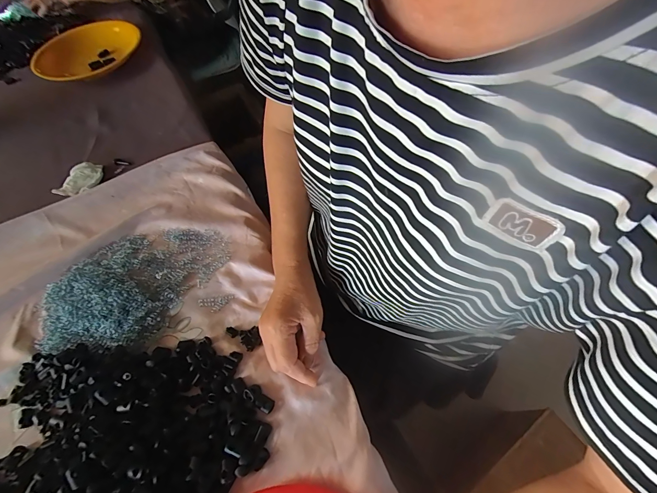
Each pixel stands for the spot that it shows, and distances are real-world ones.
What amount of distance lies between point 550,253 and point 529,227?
0.02 m

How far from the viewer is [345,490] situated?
1.068 feet

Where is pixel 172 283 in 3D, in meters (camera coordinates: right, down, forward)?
(-0.222, 0.051, 0.449)

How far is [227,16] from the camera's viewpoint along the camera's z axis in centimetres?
90.4

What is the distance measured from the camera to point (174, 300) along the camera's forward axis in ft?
1.42

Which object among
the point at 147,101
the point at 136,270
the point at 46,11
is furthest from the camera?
the point at 46,11

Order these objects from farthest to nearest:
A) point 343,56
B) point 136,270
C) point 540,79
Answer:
1. point 136,270
2. point 343,56
3. point 540,79

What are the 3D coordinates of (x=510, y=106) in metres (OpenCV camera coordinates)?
(0.083, -0.064, 0.142)

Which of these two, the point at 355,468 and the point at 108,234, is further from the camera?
the point at 108,234

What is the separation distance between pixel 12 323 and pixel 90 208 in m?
0.19

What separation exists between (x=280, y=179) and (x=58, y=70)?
642 mm

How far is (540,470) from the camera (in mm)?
560

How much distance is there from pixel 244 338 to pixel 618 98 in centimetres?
40.4

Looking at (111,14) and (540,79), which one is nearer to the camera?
(540,79)

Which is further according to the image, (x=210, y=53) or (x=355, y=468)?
(x=210, y=53)

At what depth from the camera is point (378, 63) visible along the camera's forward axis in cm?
18.0

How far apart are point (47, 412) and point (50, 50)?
2.555 ft

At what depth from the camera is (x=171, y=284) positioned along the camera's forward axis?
0.45 m

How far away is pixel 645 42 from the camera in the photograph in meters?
0.11

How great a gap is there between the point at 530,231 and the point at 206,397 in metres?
0.38

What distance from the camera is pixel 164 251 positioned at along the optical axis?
47.5 cm

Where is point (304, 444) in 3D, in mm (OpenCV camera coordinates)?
(-26, 214, 352)

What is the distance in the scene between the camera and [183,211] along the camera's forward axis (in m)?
0.52
